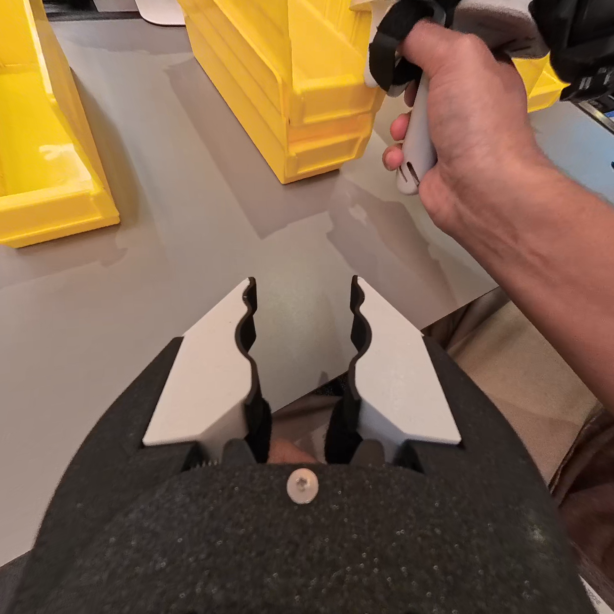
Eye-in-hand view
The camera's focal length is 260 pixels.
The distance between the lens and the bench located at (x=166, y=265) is 22.6 centimeters.
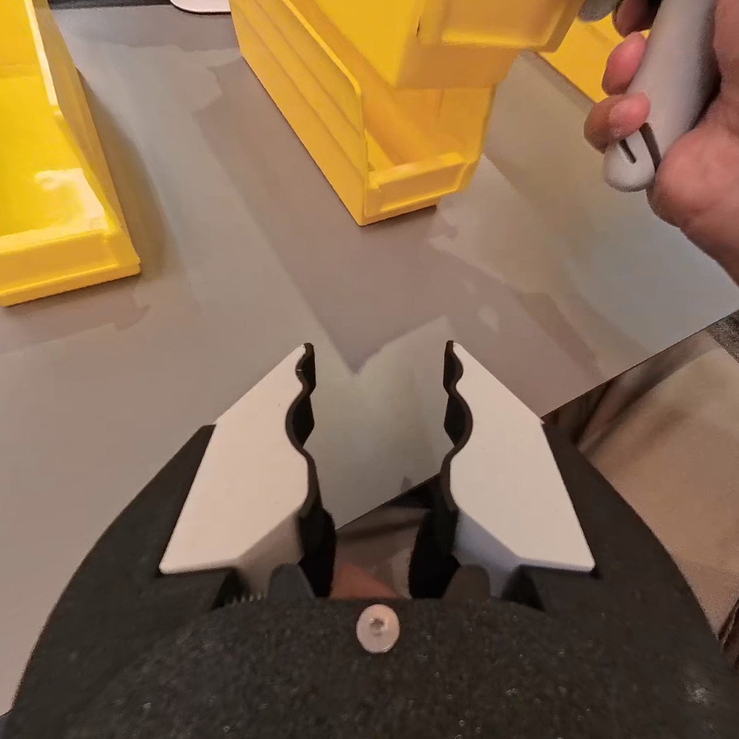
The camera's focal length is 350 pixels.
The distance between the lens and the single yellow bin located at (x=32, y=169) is 28.6 centimeters.
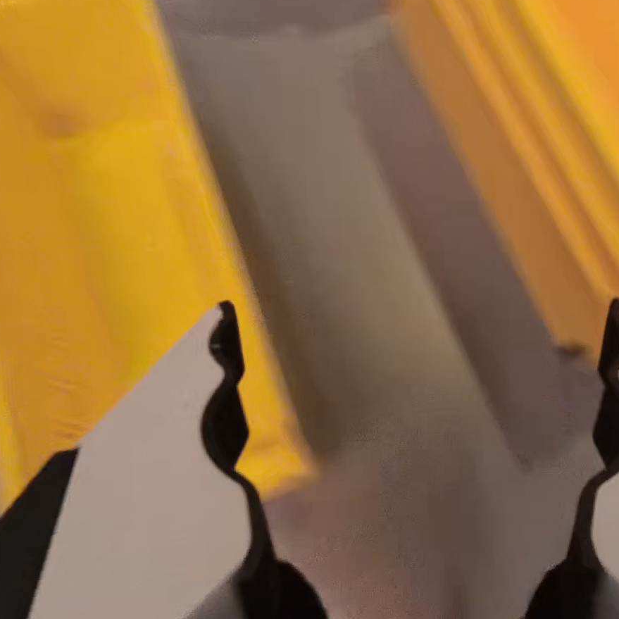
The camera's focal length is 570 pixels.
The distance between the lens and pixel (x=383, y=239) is 36.0 centimeters.
